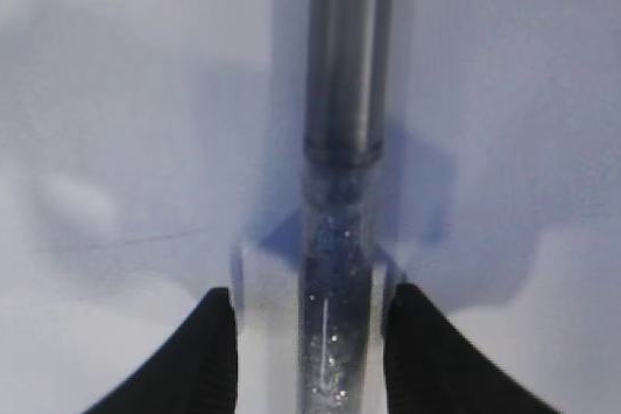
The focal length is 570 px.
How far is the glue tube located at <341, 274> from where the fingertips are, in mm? The glue tube located at <341, 274> is 16 millimetres away.
